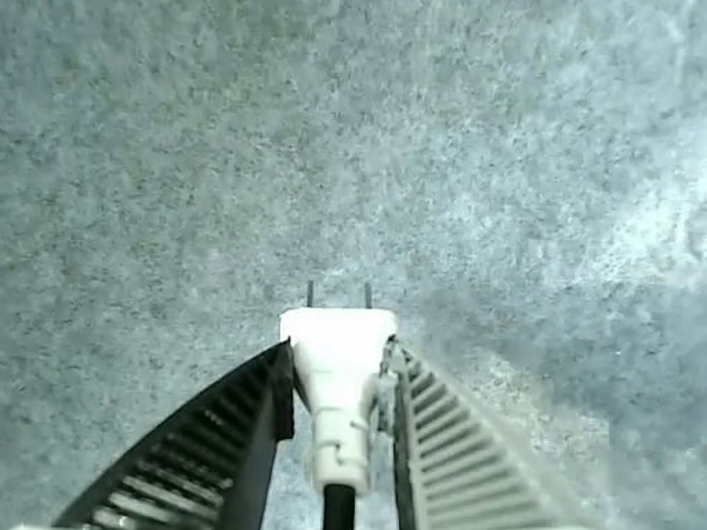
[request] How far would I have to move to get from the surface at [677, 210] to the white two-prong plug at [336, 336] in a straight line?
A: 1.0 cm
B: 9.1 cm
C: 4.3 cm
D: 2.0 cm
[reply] B
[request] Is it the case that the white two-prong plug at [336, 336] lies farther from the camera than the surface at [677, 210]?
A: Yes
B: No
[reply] B
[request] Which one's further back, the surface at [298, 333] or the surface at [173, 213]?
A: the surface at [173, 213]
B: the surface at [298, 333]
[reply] A
